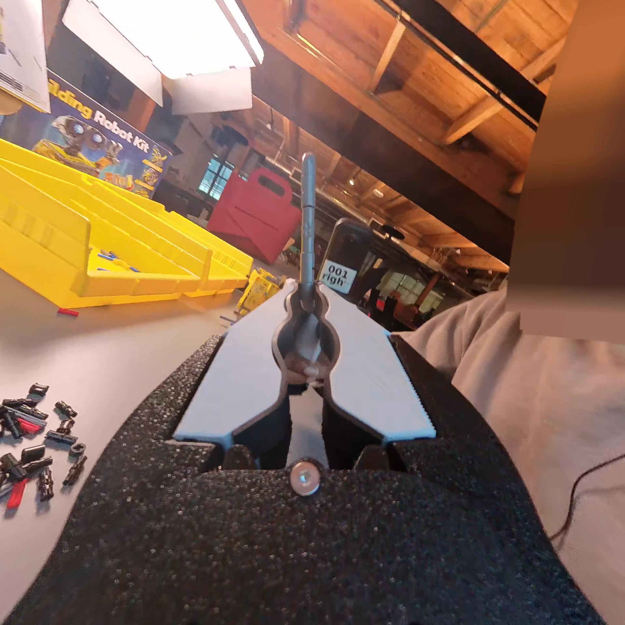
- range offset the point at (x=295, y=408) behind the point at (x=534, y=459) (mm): 110
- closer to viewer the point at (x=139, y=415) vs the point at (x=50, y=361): point at (x=139, y=415)
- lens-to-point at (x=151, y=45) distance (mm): 525
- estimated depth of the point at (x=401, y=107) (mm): 3561
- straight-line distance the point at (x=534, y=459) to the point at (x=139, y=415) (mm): 306
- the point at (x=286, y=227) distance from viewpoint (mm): 1091
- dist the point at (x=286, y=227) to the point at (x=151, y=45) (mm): 631
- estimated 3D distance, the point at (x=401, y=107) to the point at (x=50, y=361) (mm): 4604
